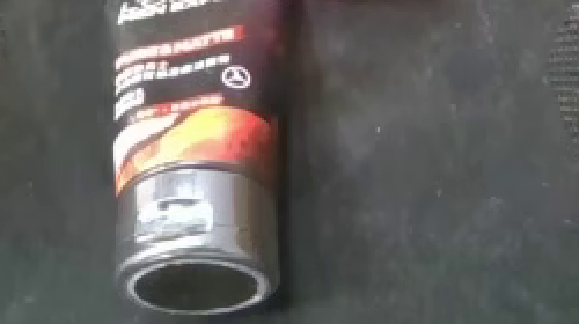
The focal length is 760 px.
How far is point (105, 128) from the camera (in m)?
0.284
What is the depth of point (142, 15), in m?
0.281
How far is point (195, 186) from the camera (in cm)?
21.4
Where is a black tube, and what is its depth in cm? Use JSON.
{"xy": [198, 26], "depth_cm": 26.2}
